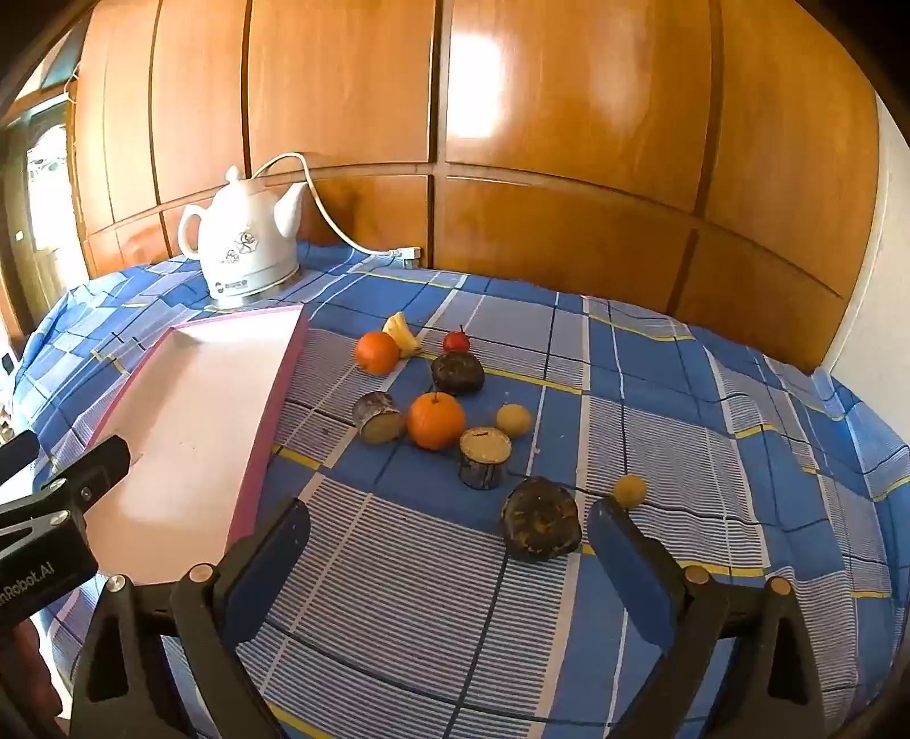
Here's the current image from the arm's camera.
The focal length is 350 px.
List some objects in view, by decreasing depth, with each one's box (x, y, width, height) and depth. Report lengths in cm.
white electric kettle: [177, 153, 130, 154]; 37.0 cm
red strawberry: [442, 330, 28, 22]; 32.5 cm
yellow fruit wedge: [382, 312, 39, 46]; 32.5 cm
orange fruit: [354, 331, 46, 44]; 29.1 cm
dark brown round object: [431, 351, 54, 45]; 28.7 cm
small yellow round fruit: [495, 404, 37, 34]; 25.4 cm
white pink tray: [86, 306, 222, 277]; 24.7 cm
orange fruit: [407, 392, 59, 59]; 23.3 cm
small metal can: [352, 391, 53, 54]; 23.1 cm
small metal can: [458, 427, 54, 63]; 21.8 cm
small yellow round fruit: [613, 474, 34, 36]; 20.6 cm
dark brown round object: [501, 477, 81, 83]; 18.1 cm

